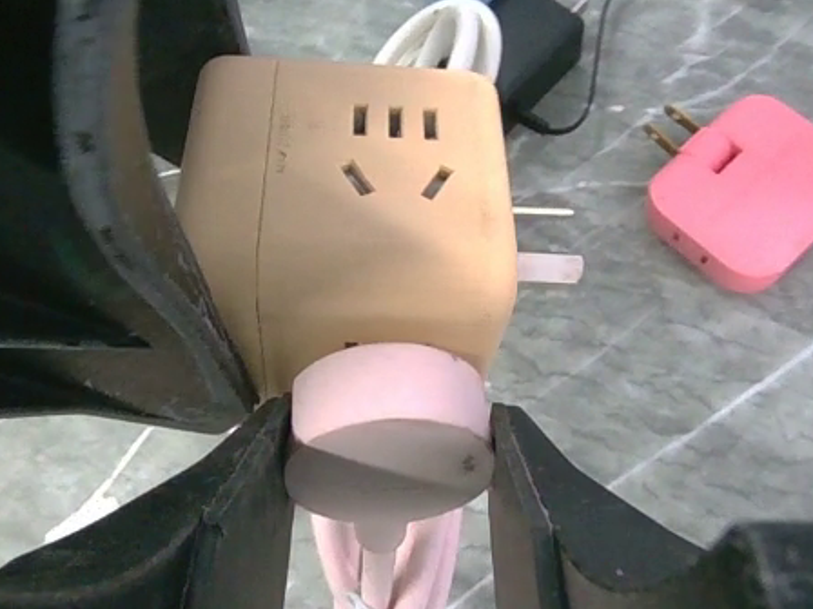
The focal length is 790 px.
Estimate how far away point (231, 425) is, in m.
0.148
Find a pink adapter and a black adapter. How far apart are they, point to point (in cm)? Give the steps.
Pink adapter: at (759, 182), depth: about 27.8 cm
Black adapter: at (541, 26), depth: about 29.9 cm
Offset in the image plane: about 9.7 cm
Depth offset = 29.9 - 27.8 = 2.1 cm
Distance = sqrt(offset in the image plane^2 + depth offset^2) = sqrt(9.7^2 + 2.1^2) = 9.9 cm
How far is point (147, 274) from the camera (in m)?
0.095
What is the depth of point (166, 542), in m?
0.080
